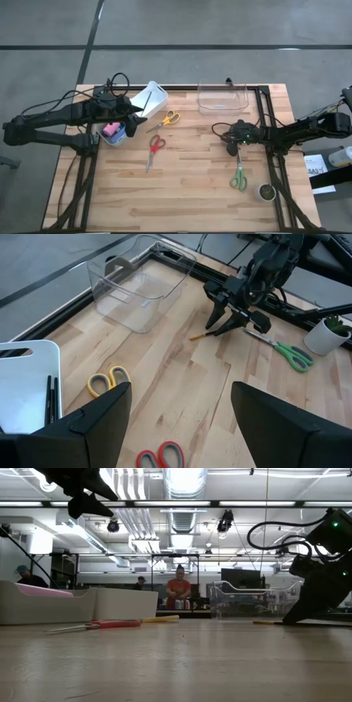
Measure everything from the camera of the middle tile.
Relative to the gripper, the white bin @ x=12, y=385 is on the left.
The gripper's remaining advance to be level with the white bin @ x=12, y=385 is 0.206 m.
